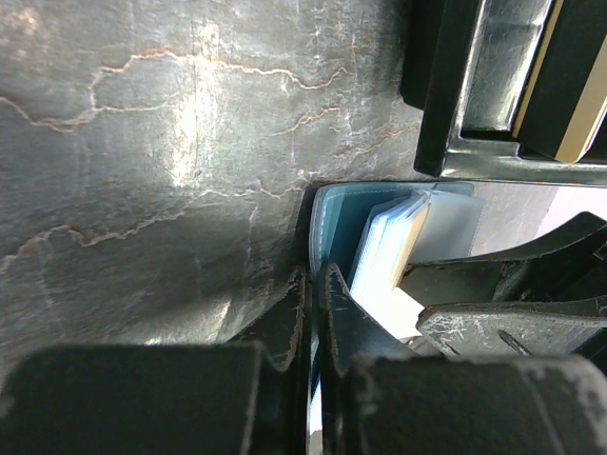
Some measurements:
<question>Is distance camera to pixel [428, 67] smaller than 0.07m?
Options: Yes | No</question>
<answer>No</answer>
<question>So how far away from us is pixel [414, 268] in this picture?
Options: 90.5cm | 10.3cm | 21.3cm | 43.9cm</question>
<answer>21.3cm</answer>
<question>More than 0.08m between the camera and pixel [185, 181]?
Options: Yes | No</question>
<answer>Yes</answer>
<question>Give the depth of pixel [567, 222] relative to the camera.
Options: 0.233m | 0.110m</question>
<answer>0.233m</answer>
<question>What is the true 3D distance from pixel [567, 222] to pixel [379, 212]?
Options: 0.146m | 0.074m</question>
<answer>0.146m</answer>
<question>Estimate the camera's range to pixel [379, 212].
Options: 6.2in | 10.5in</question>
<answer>6.2in</answer>
